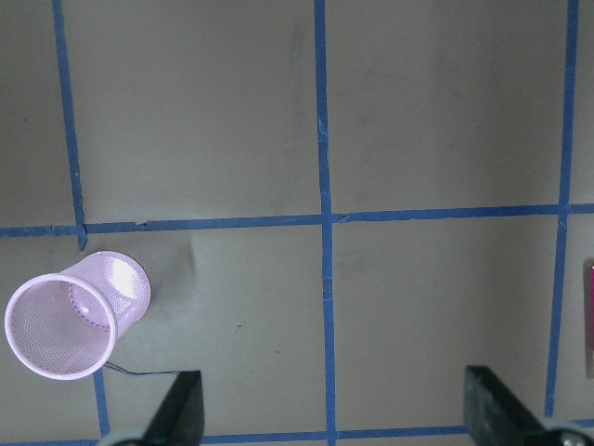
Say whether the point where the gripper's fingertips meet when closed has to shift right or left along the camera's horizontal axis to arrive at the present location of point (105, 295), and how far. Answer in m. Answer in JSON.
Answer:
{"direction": "left", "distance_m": 0.173}

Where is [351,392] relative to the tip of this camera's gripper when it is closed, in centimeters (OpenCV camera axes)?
(4.1, 12.4, 29.9)

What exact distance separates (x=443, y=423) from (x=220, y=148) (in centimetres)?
37.6

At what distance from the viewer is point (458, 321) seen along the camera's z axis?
0.447 metres

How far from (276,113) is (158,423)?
337 millimetres

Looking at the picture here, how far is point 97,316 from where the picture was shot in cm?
42.8

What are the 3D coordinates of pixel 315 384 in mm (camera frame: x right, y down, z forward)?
(13, 175, 457)

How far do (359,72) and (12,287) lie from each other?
408 millimetres

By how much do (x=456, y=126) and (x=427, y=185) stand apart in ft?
0.203

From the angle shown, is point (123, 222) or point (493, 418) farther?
point (123, 222)

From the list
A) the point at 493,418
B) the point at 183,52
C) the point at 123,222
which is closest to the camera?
the point at 493,418

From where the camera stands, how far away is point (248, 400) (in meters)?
0.460

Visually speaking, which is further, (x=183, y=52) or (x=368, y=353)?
(x=368, y=353)

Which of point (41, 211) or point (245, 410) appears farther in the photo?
point (245, 410)

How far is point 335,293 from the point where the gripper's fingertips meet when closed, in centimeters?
28.3

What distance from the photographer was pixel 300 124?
41.3 centimetres

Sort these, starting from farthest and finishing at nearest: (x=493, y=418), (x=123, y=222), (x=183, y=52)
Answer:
1. (x=123, y=222)
2. (x=183, y=52)
3. (x=493, y=418)

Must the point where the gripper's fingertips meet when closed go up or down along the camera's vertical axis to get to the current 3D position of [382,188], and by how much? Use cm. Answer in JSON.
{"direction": "up", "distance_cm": 9.2}

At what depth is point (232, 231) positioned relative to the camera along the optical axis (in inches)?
16.90

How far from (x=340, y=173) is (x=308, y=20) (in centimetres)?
14.4

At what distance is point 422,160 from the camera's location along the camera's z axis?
0.420 metres

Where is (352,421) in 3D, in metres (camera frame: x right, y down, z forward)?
(0.054, 0.218, 0.465)

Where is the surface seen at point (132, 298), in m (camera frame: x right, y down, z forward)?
(-0.158, 0.073, 0.397)

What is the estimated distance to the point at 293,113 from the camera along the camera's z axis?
1.349ft

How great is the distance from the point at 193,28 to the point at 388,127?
0.205 m

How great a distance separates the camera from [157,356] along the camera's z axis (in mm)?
450

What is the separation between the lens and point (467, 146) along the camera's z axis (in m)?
0.418
